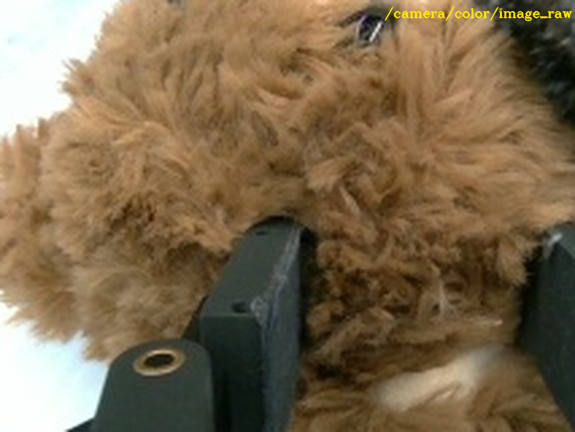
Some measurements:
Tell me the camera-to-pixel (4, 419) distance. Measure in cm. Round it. 19 centimeters
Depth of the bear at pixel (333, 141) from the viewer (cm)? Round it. 9 centimeters
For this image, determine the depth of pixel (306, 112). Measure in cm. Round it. 9 centimeters
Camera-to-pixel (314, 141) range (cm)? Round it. 9 centimeters
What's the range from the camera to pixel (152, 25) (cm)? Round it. 11 centimeters
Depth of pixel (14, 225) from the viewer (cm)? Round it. 13 centimeters
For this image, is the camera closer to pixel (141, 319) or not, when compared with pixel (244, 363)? no
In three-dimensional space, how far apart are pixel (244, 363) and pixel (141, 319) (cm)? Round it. 4 centimeters
